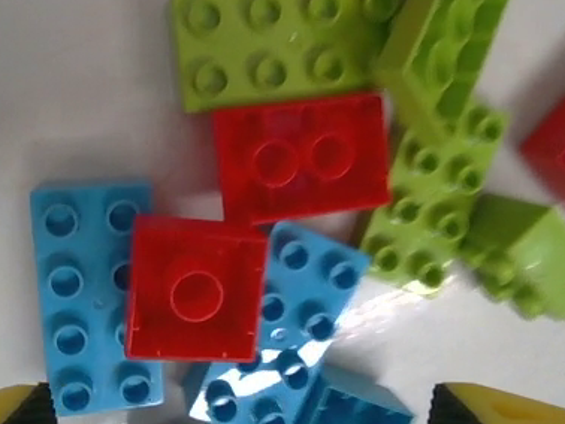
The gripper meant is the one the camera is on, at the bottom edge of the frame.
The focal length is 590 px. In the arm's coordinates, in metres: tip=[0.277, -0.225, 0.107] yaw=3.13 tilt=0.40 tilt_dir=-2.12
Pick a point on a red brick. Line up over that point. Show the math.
Red brick: pixel (196, 285)
Going straight down, the gripper lands at: (196, 318)
Gap right in the picture ≈ 0.001 m
Gap up in the picture ≈ 0.008 m
Picture right, in the arm's axes = (cos(yaw), sin(yaw)) = (cos(3.13), sin(3.13)) = (-1.000, 0.012)
Picture up, in the arm's axes = (-sin(yaw), cos(yaw)) = (-0.012, -1.000)
Move = gap right × picture right + gap up × picture up = 0.001 × (-1.000, 0.012) + 0.008 × (-0.012, -1.000) = (-0.001, -0.008) m
New position = tip + move = (0.277, -0.225) + (-0.001, -0.008) = (0.276, -0.233) m
Length of the move = √((-0.001)² + (-0.008)²) = 0.008 m
Already lined up (within 0.02 m)? 0.008 < 0.02, so yes
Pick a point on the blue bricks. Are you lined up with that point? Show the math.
Blue bricks: pixel (296, 397)
Going straight down, the gripper lands at: (196, 318)
Gap right in the picture ≈ 0.032 m
Gap up in the picture ≈ -0.034 m
Picture right, in the arm's axes = (cos(yaw), sin(yaw)) = (cos(3.13), sin(3.13)) = (-1.000, 0.012)
Picture up, in the arm's axes = (-sin(yaw), cos(yaw)) = (-0.012, -1.000)
Move = gap right × picture right + gap up × picture up = 0.032 × (-1.000, 0.012) + (-0.034) × (-0.012, -1.000) = (-0.032, 0.034) m
New position = tip + move = (0.277, -0.225) + (-0.032, 0.034) = (0.245, -0.191) m
Length of the move = √((-0.032)² + 0.034²) = 0.047 m
Lined up (within 0.02 m)? 0.047 ≥ 0.02, so no
